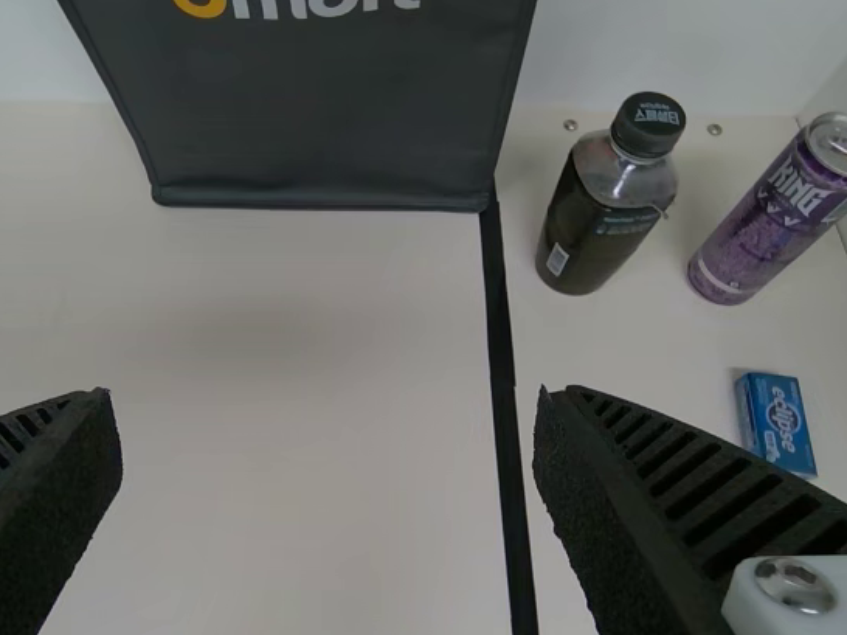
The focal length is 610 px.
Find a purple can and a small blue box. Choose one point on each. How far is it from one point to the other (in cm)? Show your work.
Purple can: at (782, 210), depth ≈ 40.7 cm
Small blue box: at (776, 423), depth ≈ 44.2 cm
Offset in the image plane ≈ 14.8 cm
Depth offset = 44.2 - 40.7 = 3.5 cm
Straight-line distance = sqrt(offset in the image plane^2 + depth offset^2) = sqrt(14.8^2 + 3.5^2) = 15.2 cm
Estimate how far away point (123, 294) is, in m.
0.502
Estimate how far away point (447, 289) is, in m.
0.509
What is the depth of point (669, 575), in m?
0.069
